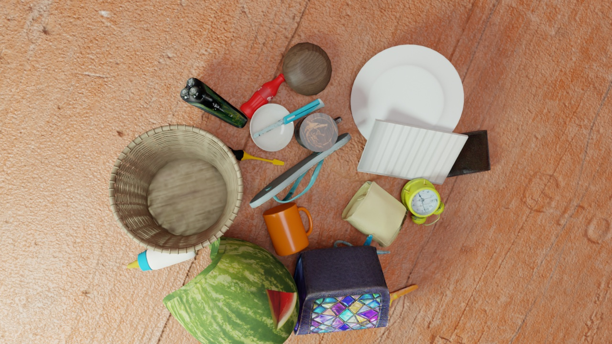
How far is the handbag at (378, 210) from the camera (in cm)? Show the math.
Edge pixels: (353, 196), (400, 230)
True size ≈ 13.3 cm
Size in the image = √((400 - 353)² + (230 - 196)²) = 58 px
Focal length ≈ 440 px
Depth = focal length · true size / size in the image = 440 · 13.3 / 58 = 100.9 cm
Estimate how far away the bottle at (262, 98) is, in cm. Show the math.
Edge pixels: (244, 113), (283, 75)
True size ≈ 11.9 cm
Size in the image = √((283 - 244)² + (113 - 75)²) = 54 px
Depth = focal length · true size / size in the image = 440 · 11.9 / 54 = 97.0 cm
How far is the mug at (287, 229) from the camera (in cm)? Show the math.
Edge pixels: (281, 204), (299, 252)
True size ≈ 11.4 cm
Size in the image = √((299 - 281)² + (252 - 204)²) = 51 px
Depth = focal length · true size / size in the image = 440 · 11.4 / 51 = 98.4 cm
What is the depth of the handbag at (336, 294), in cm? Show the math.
Edge pixels: (297, 289), (388, 290)
True size ≈ 19.9 cm
Size in the image = √((388 - 297)² + (290 - 289)²) = 91 px
Depth = focal length · true size / size in the image = 440 · 19.9 / 91 = 96.2 cm
